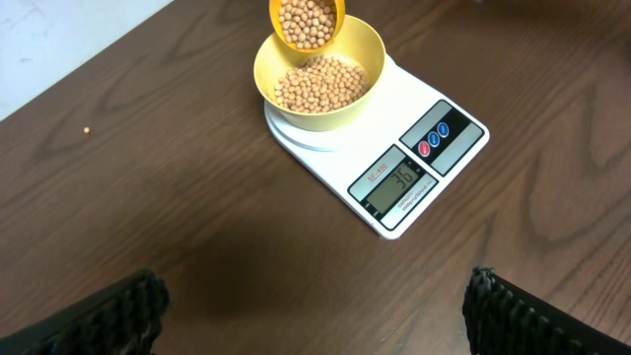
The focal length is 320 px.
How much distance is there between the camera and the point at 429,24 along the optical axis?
40.5 cm

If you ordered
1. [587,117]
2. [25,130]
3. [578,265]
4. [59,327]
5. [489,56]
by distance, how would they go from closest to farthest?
1. [59,327]
2. [578,265]
3. [587,117]
4. [489,56]
5. [25,130]

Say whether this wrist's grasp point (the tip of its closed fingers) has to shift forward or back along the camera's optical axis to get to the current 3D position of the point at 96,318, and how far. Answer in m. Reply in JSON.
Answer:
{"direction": "back", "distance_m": 0.028}

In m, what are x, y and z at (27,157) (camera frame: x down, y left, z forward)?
(-0.025, 0.352, 0.383)

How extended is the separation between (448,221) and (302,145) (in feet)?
0.50

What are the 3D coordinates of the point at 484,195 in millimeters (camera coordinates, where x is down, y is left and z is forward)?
(16, -156, 298)

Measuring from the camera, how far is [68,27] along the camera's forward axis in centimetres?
41.0

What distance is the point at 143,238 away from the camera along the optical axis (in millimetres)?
319

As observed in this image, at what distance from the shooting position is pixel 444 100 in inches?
12.82

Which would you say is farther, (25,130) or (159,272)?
(25,130)

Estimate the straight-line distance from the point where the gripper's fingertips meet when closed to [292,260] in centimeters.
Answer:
20.2

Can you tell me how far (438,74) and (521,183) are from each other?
15.2cm

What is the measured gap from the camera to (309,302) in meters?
0.28

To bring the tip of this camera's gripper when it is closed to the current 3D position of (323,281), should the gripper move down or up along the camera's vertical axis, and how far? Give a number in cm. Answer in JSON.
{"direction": "down", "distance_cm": 5.7}

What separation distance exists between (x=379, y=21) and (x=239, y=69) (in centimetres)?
19.3

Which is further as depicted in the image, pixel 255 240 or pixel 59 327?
pixel 255 240

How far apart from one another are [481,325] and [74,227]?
38.9 cm

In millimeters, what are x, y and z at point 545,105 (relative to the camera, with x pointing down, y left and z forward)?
(-77, -240, 334)

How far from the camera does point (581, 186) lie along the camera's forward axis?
0.957 ft

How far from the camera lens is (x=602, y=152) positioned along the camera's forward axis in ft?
1.00

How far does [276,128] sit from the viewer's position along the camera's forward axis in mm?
322

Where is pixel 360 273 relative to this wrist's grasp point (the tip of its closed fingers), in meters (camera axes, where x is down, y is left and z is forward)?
(0.050, -0.038, 0.185)

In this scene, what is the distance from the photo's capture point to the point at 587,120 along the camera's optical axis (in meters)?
0.32

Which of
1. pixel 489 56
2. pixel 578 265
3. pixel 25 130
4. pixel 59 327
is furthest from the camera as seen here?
pixel 25 130

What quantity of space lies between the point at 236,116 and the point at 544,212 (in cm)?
32.8

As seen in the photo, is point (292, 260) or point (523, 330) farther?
point (292, 260)

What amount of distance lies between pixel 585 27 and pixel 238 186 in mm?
442
